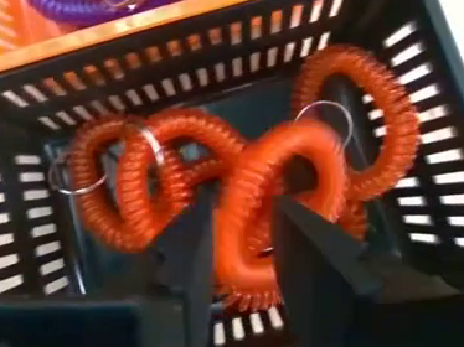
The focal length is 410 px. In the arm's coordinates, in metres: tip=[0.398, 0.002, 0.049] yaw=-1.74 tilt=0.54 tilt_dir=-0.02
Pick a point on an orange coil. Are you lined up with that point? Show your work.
Orange coil: at (242, 242)
Where the gripper would land: (244, 210)
Error right in the image ≈ -0.001 m
Error up in the image ≈ -0.010 m
Image right, in the arm's axes = (cos(yaw), sin(yaw)) = (cos(-1.74), sin(-1.74)) = (-0.168, -0.986)
Image up, in the arm's axes = (-sin(yaw), cos(yaw)) = (0.986, -0.168)
Move = error right * image right + error up * image up = -0.001 * (-0.168, -0.986) + (-0.010) * (0.986, -0.168) = (-0.010, 0.003) m
Target = tip + move = (0.398, 0.002) + (-0.010, 0.003) = (0.388, 0.005) m
Length of the move = sqrt((-0.010)^2 + 0.003^2) = 0.010 m
Lined up (within 0.02 m)? 0.010 < 0.02, so yes
